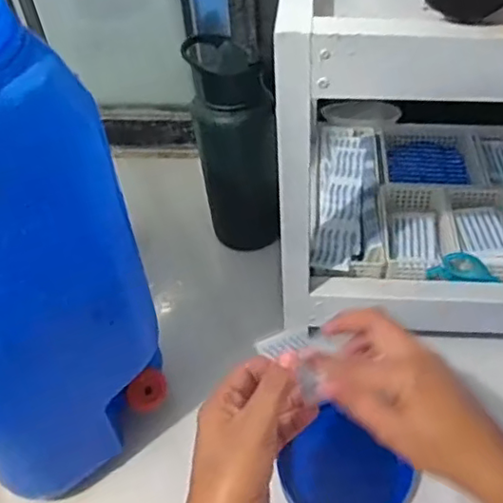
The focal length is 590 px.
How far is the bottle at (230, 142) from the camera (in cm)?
67.4
